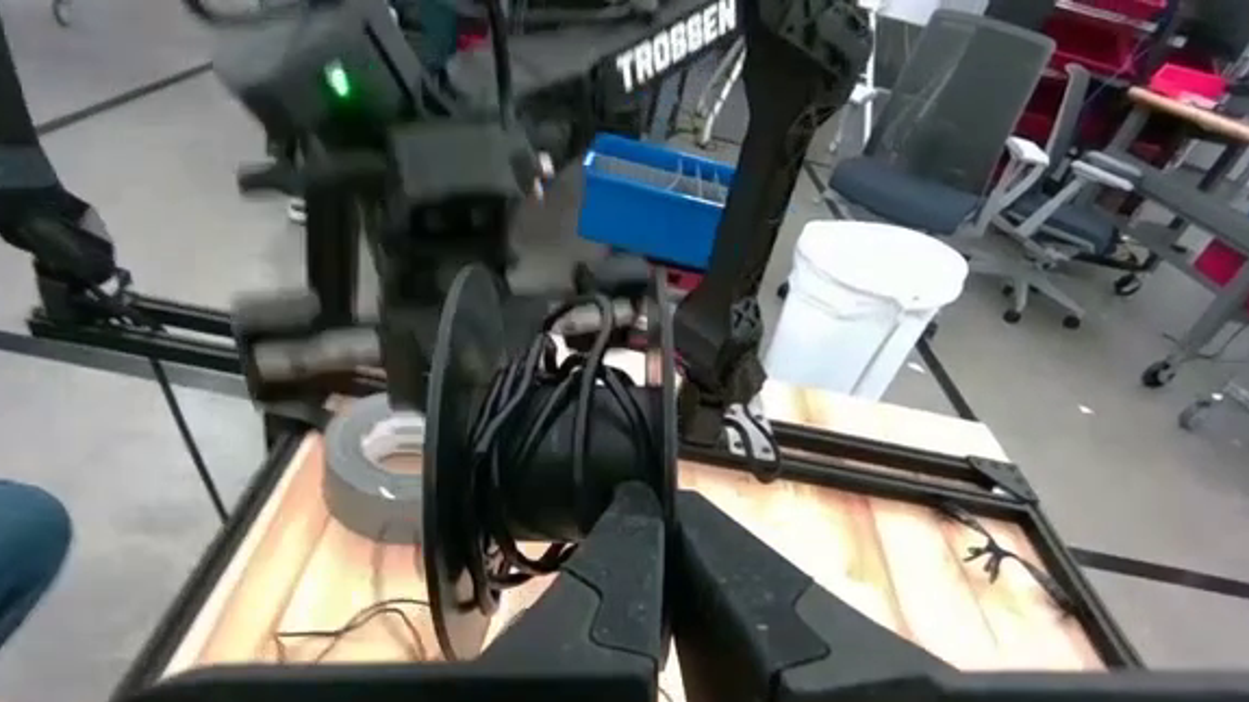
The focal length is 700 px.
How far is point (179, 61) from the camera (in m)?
3.621
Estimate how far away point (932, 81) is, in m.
2.748
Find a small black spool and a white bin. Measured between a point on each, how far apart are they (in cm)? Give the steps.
Small black spool: at (505, 496), depth ≈ 11.7 cm
White bin: at (878, 274), depth ≈ 173.9 cm
Offset across the image ≈ 77.7 cm
Depth offset = 173.9 − 11.7 = 162.2 cm
Total distance = √(offset across the image² + depth offset²) = √(77.7² + 162.2²) = 179.9 cm
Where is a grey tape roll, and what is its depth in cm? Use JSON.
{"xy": [374, 433], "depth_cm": 58.4}
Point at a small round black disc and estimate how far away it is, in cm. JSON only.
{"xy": [468, 357], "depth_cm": 11.9}
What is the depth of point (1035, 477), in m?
2.272
